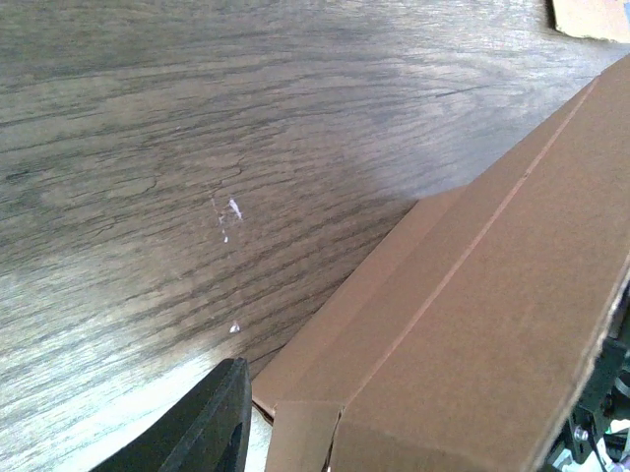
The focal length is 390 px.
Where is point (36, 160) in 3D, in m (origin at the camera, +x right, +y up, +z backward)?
(-0.119, 0.033, -0.161)

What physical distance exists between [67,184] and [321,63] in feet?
0.525

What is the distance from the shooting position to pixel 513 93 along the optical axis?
0.359m

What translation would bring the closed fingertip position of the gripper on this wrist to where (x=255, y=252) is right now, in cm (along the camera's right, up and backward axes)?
(-3.6, 2.8, -11.8)

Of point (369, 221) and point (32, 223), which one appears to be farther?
point (369, 221)

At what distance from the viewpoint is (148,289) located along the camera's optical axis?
183 mm

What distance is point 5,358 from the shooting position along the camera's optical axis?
0.153 m

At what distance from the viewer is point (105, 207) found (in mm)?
174

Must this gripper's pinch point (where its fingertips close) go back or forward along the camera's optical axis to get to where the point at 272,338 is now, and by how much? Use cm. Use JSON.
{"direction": "forward", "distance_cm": 12.2}

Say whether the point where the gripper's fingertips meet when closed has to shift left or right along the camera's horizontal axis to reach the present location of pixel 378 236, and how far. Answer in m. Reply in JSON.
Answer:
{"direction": "right", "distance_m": 0.040}

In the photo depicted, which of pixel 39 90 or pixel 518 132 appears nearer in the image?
pixel 39 90

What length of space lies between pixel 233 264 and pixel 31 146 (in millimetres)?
103

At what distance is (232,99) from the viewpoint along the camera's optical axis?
0.685 ft

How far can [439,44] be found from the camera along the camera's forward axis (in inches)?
11.96

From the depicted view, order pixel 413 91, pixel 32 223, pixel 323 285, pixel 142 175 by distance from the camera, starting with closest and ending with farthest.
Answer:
pixel 32 223, pixel 142 175, pixel 323 285, pixel 413 91

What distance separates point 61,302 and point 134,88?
0.103 meters

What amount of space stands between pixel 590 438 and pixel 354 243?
14.35 inches

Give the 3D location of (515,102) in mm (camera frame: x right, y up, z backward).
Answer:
(185, 129, -360)

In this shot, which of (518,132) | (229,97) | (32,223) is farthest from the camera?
(518,132)

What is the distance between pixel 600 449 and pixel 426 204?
0.382m

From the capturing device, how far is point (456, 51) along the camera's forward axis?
31.5cm

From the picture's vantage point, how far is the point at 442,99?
0.303 m

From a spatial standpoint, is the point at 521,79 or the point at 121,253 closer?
the point at 121,253

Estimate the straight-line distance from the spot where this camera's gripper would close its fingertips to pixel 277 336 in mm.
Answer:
128

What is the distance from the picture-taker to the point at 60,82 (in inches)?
6.53

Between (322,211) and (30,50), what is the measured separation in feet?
0.521

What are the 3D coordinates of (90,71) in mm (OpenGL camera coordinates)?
(-103, 76, -172)
